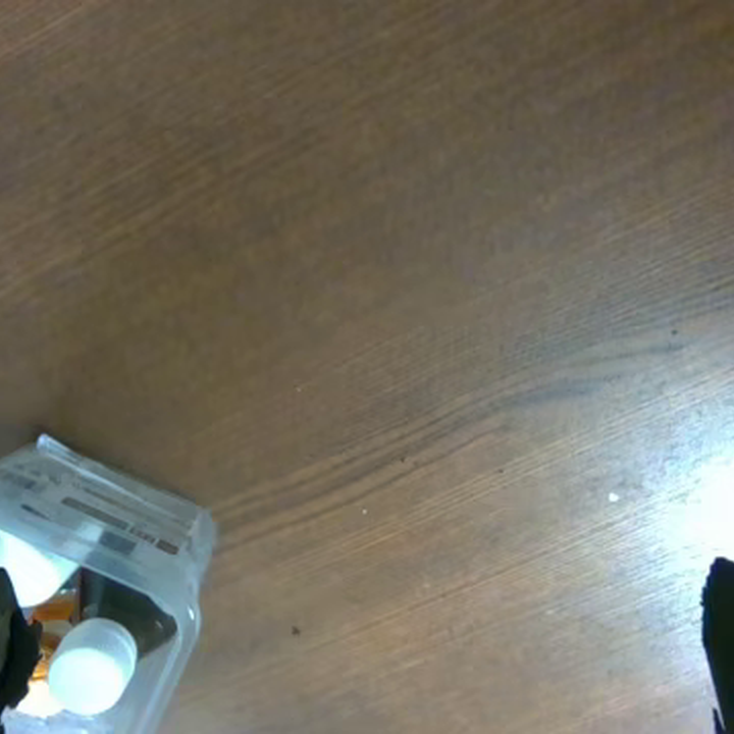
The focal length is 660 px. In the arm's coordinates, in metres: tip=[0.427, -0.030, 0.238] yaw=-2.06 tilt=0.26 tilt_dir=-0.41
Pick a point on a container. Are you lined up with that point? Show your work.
Container: at (100, 520)
Spot straight below the gripper: (348, 350)
Error right in the picture ~ -0.115 m
Error up in the picture ~ -0.076 m
Picture right, in the arm's axes = (cos(yaw), sin(yaw)) = (cos(-2.06), sin(-2.06)) = (-0.470, -0.883)
Picture up, in the arm's axes = (-sin(yaw), cos(yaw)) = (0.883, -0.470)
Move = error right * picture right + error up * picture up = -0.115 * (-0.470, -0.883) + (-0.076) * (0.883, -0.470) = (-0.013, 0.137) m
Goal = tip + move = (0.427, -0.030) + (-0.013, 0.137) = (0.414, 0.107) m
Length of the move = sqrt((-0.013)**2 + 0.137**2) = 0.138 m
Lined up (within 0.02 m)? 0.138 >= 0.02, so no
